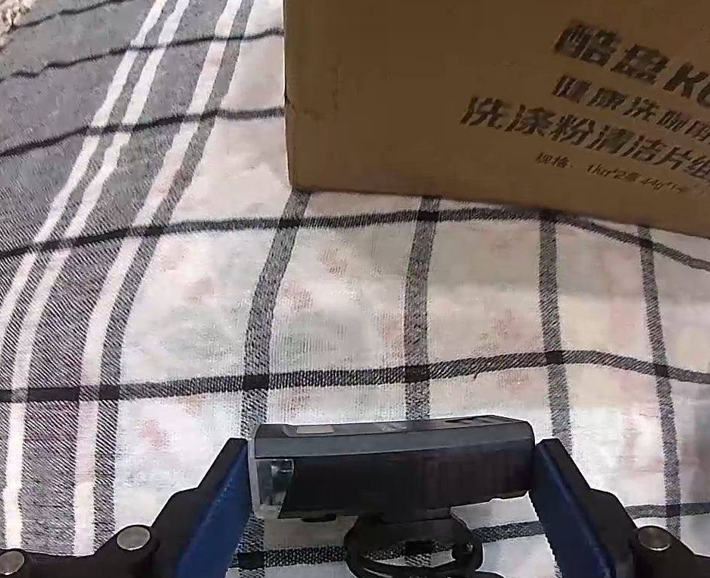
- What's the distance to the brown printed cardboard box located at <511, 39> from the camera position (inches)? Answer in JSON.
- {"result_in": 4.0}
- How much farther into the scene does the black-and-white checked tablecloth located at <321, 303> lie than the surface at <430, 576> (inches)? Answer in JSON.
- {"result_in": 1.7}
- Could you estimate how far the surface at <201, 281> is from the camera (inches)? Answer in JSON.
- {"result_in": 6.2}
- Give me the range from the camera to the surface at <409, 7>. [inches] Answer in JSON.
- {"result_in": 3.7}
